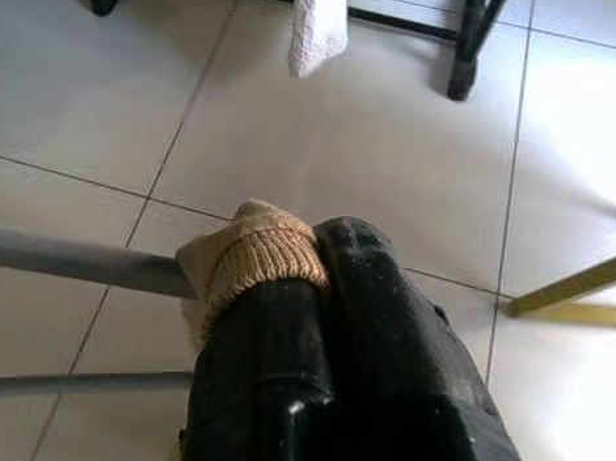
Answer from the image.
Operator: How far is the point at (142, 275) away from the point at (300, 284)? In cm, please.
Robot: 4.3 centimetres.
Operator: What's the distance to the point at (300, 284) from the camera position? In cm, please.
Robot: 6.8 centimetres.
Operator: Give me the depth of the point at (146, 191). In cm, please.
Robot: 80.6 centimetres.
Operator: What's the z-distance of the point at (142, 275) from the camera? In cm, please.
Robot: 9.8 centimetres.
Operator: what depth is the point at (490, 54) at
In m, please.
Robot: 0.976 metres.
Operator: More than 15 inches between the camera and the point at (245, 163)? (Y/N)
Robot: Y.
